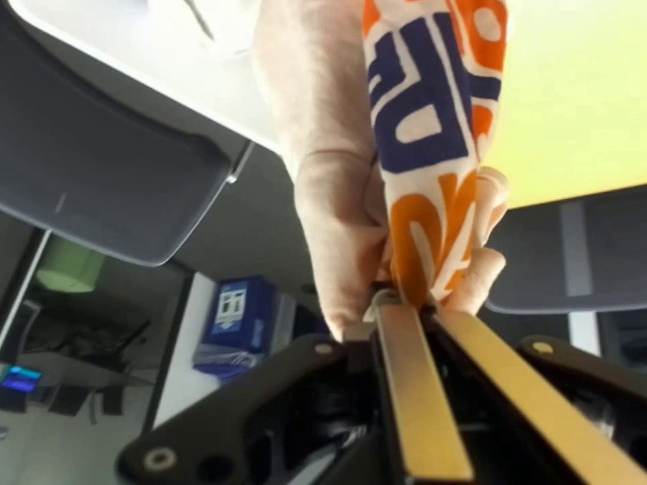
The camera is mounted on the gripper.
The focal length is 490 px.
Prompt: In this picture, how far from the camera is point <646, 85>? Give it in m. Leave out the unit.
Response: 0.66

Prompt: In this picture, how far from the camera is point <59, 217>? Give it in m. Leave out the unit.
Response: 0.72

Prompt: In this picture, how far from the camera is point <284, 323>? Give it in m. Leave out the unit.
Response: 3.02

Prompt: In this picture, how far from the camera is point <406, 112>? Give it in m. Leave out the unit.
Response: 0.14

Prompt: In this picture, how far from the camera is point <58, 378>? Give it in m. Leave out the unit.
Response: 2.82

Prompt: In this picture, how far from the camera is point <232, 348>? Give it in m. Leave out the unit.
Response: 2.79

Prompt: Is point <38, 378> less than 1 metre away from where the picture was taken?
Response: No.

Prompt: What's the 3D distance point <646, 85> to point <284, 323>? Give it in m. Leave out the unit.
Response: 2.54

